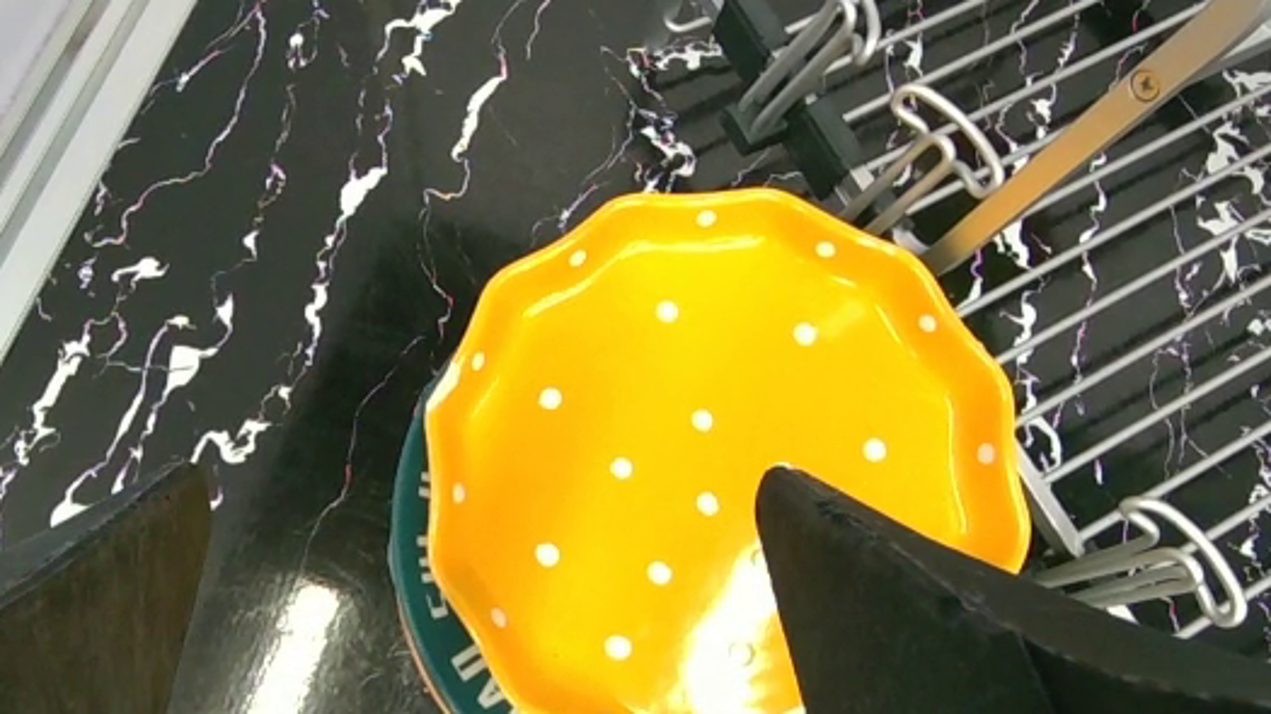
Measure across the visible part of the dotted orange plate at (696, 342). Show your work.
True span ≈ 19.5 cm
Edges: (507, 693), (910, 255)
Span in the image = √((910 - 507)² + (693 - 255)²) = 595 px
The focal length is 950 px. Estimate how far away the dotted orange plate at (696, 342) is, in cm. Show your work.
Depth = focal length · true span / span in the image = 950 · 19.5 / 595 = 31.1 cm
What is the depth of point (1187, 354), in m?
0.418
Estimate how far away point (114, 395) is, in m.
0.399
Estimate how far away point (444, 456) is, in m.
0.310
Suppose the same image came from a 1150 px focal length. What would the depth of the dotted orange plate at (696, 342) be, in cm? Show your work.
Depth = focal length · true span / span in the image = 1150 · 19.5 / 595 = 37.7 cm
